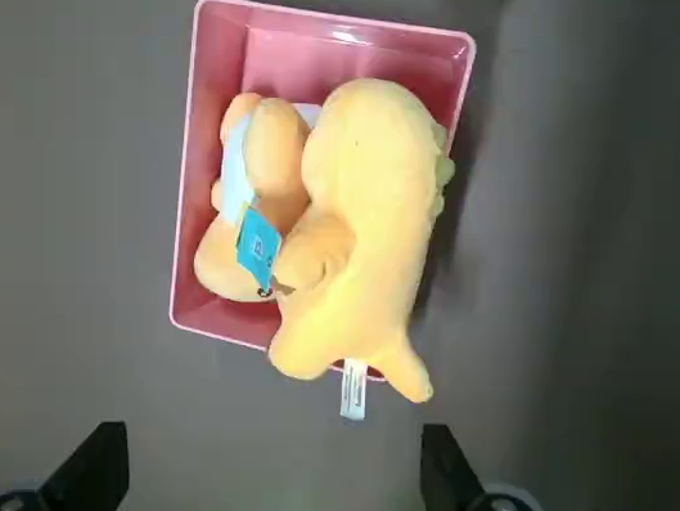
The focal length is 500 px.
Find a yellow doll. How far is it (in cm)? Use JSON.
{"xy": [377, 169], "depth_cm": 37.3}
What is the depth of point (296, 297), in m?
0.394
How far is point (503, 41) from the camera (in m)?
0.474
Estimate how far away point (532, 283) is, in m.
0.530
